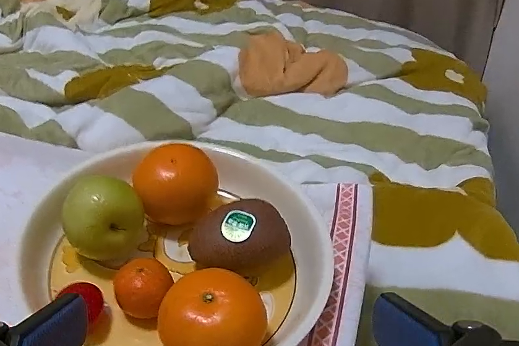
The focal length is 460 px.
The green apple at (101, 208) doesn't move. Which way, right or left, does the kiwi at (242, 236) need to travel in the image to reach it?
left

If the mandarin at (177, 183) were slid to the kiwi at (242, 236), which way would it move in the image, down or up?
down

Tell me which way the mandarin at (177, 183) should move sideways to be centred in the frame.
right

